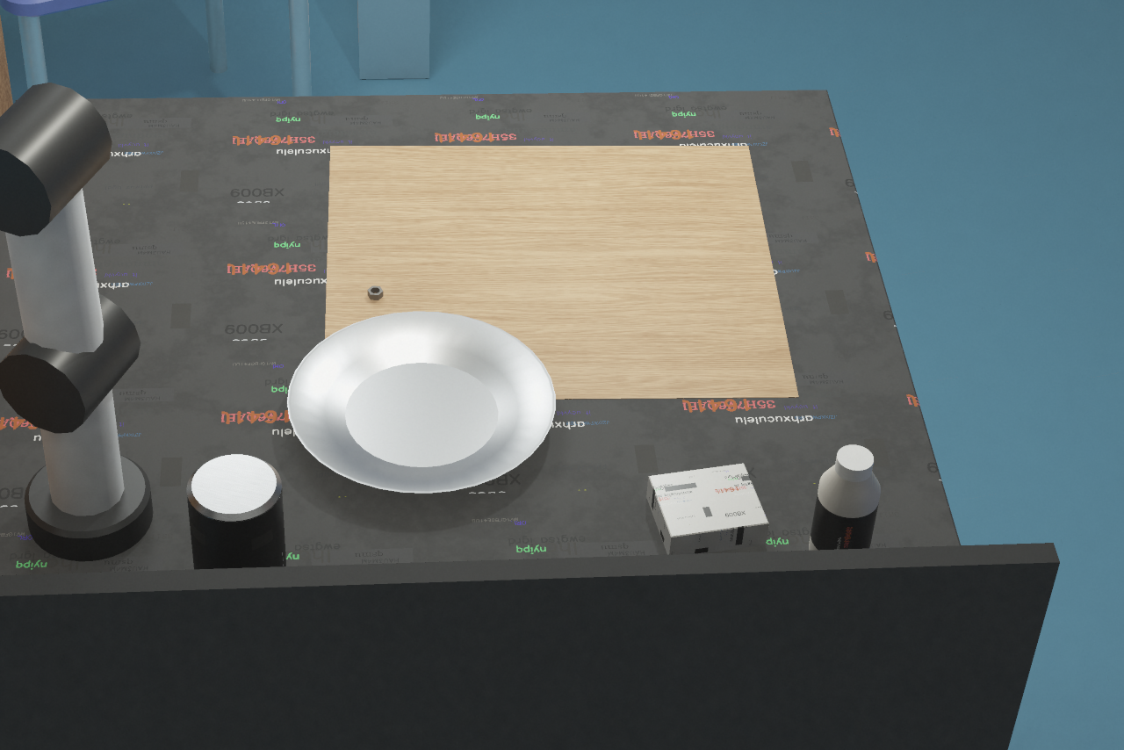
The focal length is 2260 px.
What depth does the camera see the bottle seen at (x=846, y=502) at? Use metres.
The z-distance from the camera to the bottle seen at (x=846, y=502) is 1.83 metres.

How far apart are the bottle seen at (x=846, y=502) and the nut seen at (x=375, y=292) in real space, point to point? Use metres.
The segment joining the bottle seen at (x=846, y=502) and the nut seen at (x=375, y=292) has a length of 0.53 metres.

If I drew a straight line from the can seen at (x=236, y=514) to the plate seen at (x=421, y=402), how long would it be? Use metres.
The vector from the can seen at (x=236, y=514) to the plate seen at (x=421, y=402) has a length of 0.30 metres.

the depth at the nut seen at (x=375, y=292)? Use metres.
The camera sees the nut seen at (x=375, y=292) at a depth of 2.12 metres.

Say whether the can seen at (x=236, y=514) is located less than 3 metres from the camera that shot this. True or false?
true

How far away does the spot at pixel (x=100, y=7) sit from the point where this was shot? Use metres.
The spot at pixel (x=100, y=7) sits 3.78 metres from the camera.

